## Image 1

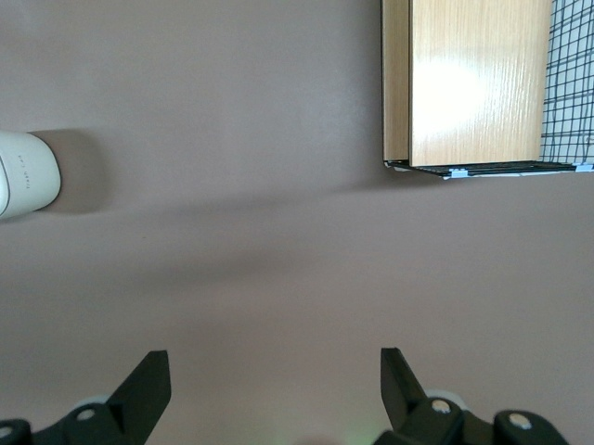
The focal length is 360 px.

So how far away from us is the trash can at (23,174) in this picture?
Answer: 49.8 cm
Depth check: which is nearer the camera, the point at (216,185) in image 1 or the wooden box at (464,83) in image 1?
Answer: the wooden box at (464,83) in image 1
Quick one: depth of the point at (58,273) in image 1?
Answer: 61.7 cm
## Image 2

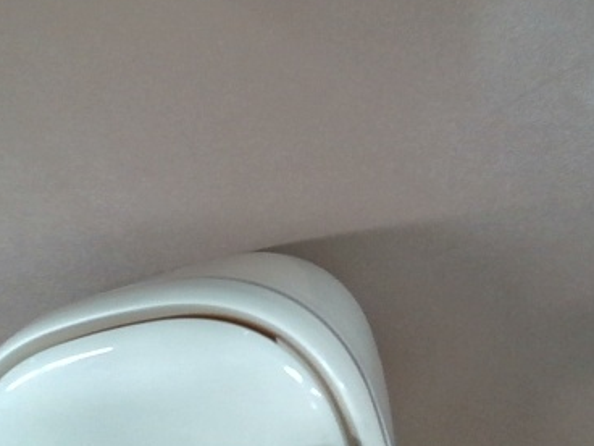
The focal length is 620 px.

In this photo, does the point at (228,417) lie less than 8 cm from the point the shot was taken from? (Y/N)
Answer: N
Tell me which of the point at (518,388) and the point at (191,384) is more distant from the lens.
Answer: the point at (518,388)
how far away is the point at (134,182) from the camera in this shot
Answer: 29.7 cm
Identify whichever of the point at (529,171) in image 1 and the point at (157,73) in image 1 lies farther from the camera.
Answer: the point at (157,73) in image 1
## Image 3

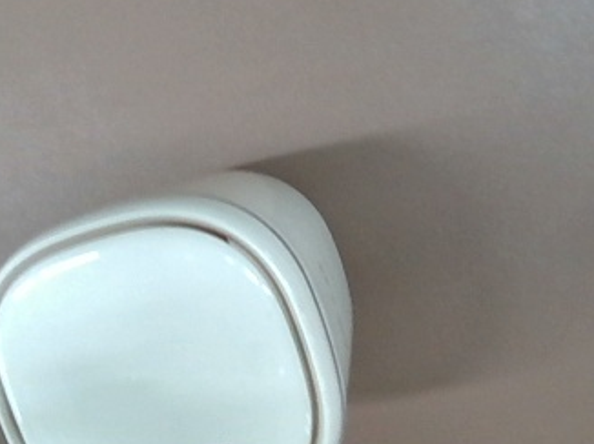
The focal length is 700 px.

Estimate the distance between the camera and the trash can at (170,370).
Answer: 23.9 cm
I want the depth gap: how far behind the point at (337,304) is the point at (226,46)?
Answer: 5.1 cm
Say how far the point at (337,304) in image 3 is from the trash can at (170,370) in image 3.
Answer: 8.6 cm
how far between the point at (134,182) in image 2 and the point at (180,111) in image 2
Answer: 3.9 cm
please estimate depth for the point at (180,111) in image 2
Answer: 29.2 cm
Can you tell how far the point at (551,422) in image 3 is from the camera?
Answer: 36.5 cm
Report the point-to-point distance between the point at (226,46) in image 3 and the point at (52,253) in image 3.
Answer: 15.5 cm
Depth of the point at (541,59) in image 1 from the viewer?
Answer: 40.5 cm
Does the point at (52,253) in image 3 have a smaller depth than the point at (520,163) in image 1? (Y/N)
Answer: Y
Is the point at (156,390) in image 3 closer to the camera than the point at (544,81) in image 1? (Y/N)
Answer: Y
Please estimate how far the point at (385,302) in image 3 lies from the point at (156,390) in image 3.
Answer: 15.6 cm
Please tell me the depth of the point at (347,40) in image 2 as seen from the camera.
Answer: 28.1 cm
